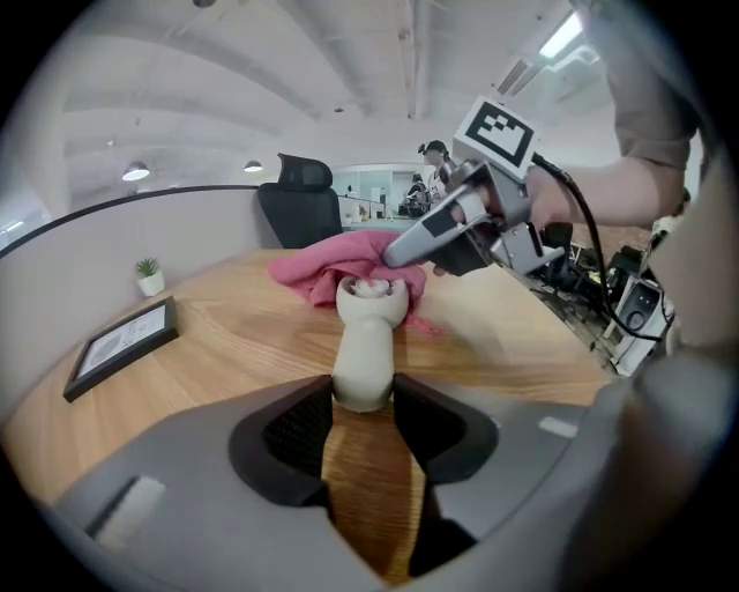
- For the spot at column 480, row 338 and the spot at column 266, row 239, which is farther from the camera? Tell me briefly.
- The spot at column 266, row 239 is deeper.
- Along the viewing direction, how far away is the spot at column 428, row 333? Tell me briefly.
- I'd estimate 6.8 inches.
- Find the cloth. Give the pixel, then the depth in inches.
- column 329, row 265, 7.1 inches
